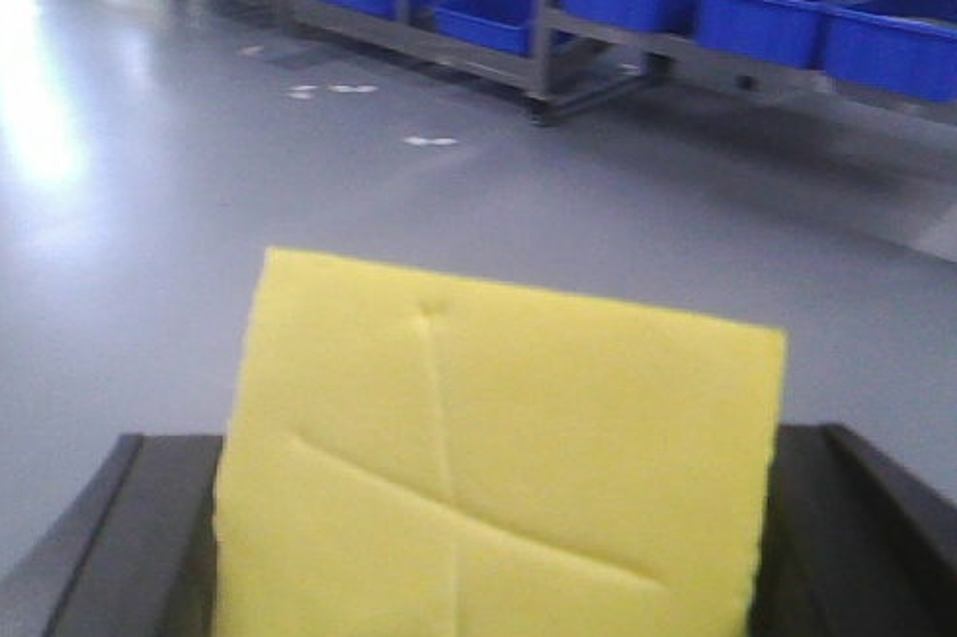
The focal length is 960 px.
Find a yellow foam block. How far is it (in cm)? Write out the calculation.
Location: (493, 487)
Opposite edges: (217, 487), (757, 561)
Size in the image = sqrt((757 - 217)^2 + (561 - 487)^2) = 545 px
Actual size ≈ 5.7 cm
Distance = focal length * actual size / size in the image = 960 * 5.7 / 545 = 10.0 cm
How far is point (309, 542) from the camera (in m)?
0.10
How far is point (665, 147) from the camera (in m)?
2.78
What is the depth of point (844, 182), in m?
2.55
